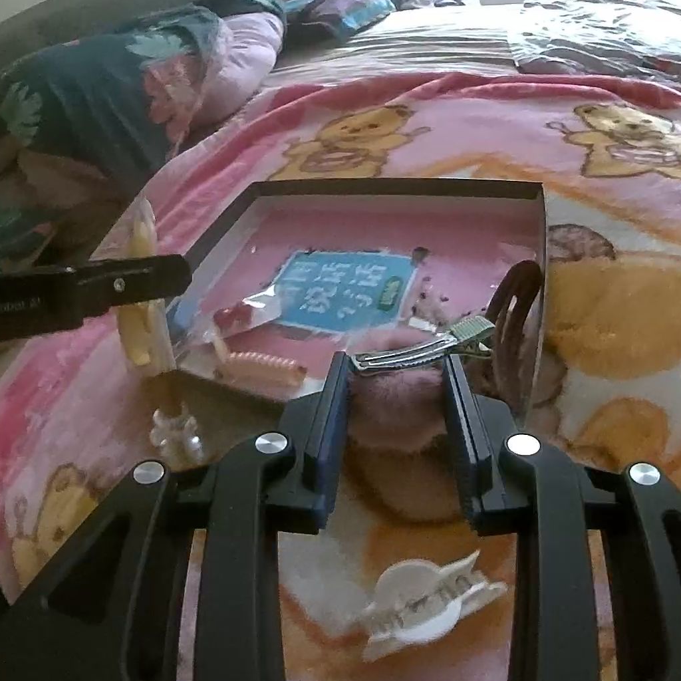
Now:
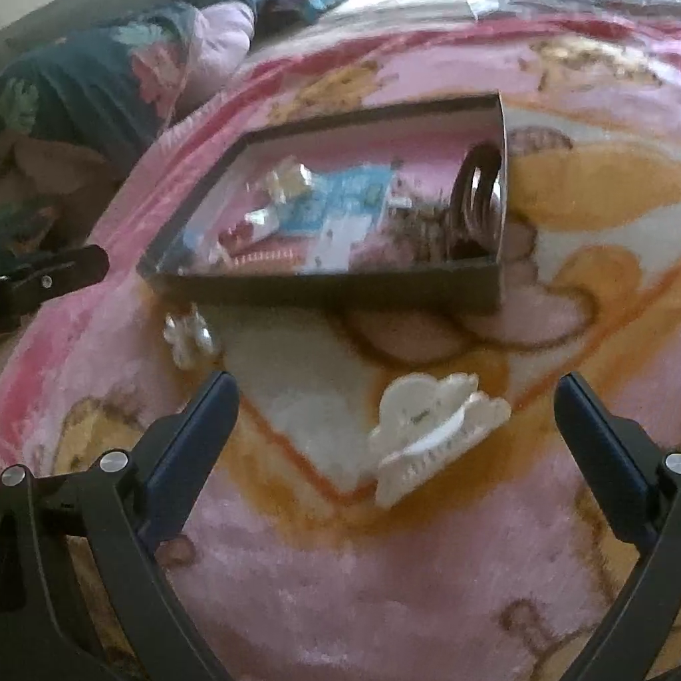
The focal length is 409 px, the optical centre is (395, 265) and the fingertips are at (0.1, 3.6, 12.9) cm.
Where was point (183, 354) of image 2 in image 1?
[170, 459]
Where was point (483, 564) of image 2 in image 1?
out of view
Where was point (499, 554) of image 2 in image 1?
out of view
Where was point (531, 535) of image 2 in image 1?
out of view
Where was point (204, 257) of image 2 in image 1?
[199, 334]
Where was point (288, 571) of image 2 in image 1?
out of view
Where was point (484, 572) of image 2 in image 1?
out of view
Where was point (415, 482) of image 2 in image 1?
[403, 644]
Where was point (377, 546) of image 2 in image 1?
out of view
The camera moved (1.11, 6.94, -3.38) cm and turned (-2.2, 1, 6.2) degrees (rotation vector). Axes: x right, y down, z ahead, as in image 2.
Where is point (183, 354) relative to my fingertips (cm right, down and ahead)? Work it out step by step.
Same point in image 1: (170, 459)
Lens distortion: too large to triangulate
Estimated depth ≈ 24.4 cm
Right of the camera ≈ -14.3 cm
Down from the camera ≈ 6.0 cm
Offset = (right, down, depth) - fingertips = (-14.3, 6.0, 24.4) - (0.1, 3.6, 12.9) = (-14.4, 2.4, 11.5) cm
Is that point where the fingertips would close? no
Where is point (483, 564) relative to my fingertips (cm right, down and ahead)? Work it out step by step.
Same point in image 1: out of view, so can't triangulate
Estimated depth ≈ 13.6 cm
Right of the camera ≈ 3.7 cm
Down from the camera ≈ 12.7 cm
Offset = (right, down, depth) - fingertips = (3.7, 12.7, 13.6) - (0.1, 3.6, 12.9) = (3.6, 9.1, 0.7) cm
Is that point where the fingertips would close? no
